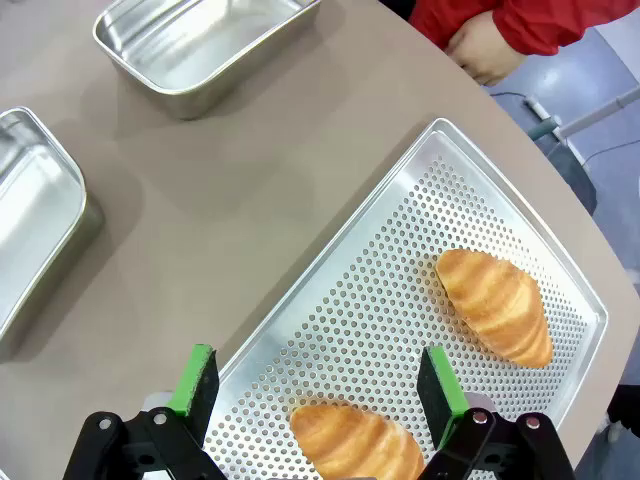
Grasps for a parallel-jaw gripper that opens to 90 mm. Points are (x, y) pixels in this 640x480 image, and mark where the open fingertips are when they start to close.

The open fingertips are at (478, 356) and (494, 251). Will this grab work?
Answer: Yes

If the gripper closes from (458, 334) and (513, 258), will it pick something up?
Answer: Yes

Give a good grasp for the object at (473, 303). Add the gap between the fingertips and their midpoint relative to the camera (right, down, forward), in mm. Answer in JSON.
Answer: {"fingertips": [[489, 361], [496, 253]], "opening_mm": 90, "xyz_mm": [143, 50, 272]}

